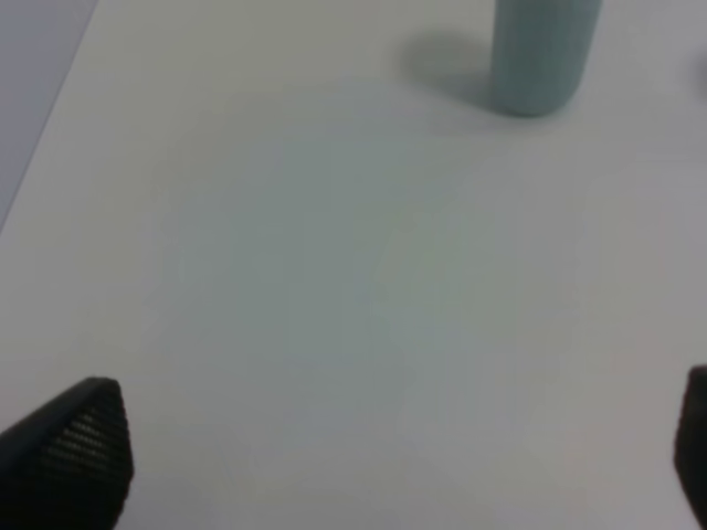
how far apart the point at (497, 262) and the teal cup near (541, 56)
approximately 0.137 meters

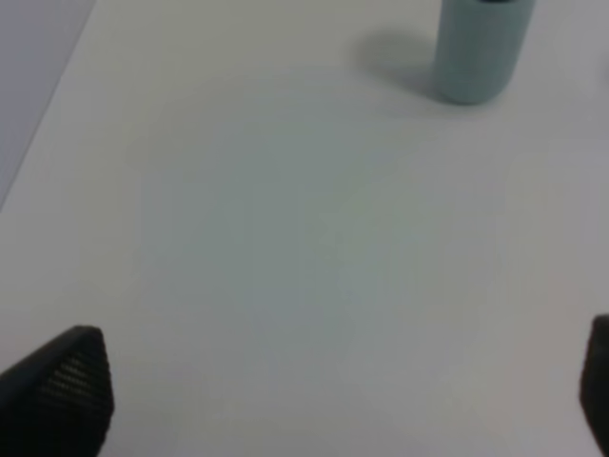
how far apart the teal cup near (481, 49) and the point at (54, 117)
approximately 0.352 meters

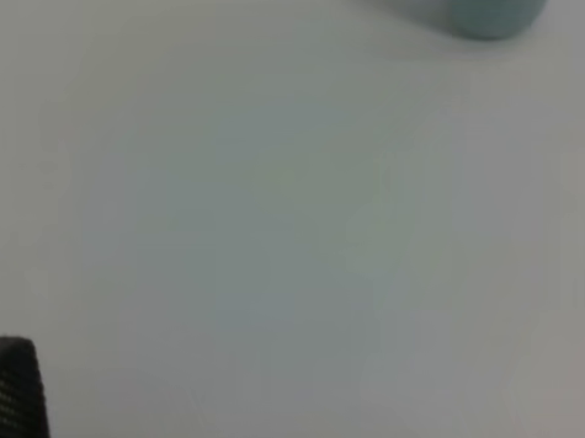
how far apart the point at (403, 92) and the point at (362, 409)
approximately 0.200 meters

